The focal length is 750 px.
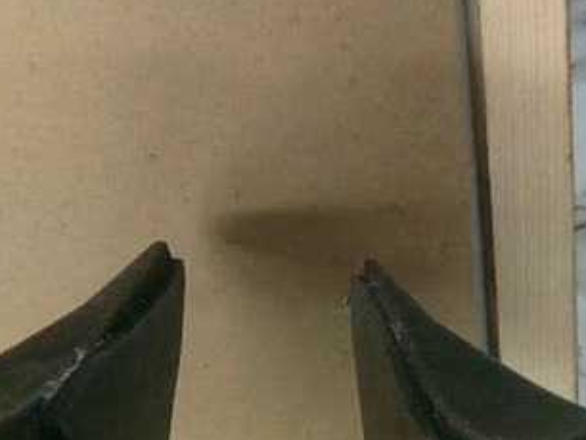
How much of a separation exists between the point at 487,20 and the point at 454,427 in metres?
0.08

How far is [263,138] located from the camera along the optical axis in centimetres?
15.4

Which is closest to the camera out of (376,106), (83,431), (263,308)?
(83,431)

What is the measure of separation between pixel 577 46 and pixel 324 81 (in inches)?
1.97

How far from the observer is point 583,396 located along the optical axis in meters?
0.17

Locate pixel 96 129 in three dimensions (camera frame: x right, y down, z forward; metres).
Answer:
(-0.042, -0.019, 0.158)

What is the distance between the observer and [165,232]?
6.50 inches

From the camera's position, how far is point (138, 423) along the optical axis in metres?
0.11

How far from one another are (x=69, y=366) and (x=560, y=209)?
9.3 cm

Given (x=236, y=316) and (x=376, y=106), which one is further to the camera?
(x=236, y=316)

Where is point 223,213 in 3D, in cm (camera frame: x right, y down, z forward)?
(-1.5, -0.2, 16.2)

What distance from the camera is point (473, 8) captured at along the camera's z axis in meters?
0.13

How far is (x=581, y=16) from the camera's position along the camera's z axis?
0.469ft

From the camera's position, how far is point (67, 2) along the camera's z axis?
149 mm

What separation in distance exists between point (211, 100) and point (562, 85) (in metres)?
0.07

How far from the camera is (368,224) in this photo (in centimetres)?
15.8

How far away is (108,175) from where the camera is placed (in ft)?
0.53

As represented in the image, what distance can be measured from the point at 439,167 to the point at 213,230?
0.05 m

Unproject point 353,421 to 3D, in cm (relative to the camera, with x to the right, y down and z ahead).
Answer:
(1.4, 4.7, 17.8)

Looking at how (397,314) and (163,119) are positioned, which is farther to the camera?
(163,119)

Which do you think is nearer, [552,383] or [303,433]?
[552,383]

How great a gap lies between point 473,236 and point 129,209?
0.07 m

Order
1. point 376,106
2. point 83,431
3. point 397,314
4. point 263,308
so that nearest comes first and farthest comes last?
point 83,431 → point 397,314 → point 376,106 → point 263,308
